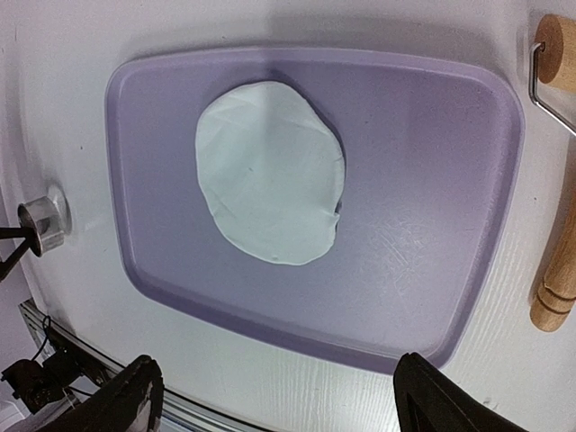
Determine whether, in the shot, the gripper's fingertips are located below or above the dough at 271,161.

Below.

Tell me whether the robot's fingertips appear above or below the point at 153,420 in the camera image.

Above.

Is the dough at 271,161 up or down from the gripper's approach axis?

Up.

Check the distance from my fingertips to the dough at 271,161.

Approximately 13.9 cm.

